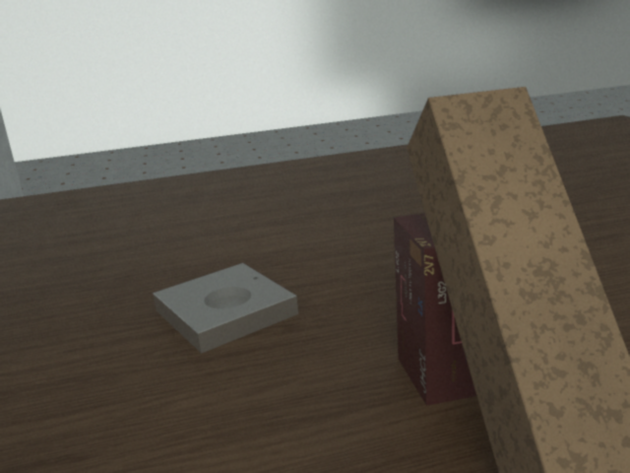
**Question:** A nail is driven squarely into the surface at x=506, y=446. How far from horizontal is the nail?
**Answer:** 0°

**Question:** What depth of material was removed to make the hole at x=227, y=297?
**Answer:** 0.7 cm

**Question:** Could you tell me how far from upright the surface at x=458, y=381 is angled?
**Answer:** 0°

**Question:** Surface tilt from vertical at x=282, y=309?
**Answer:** 0°

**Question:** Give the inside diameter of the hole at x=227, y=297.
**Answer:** 3.5 cm

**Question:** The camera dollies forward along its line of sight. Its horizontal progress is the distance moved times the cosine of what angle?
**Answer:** 21°

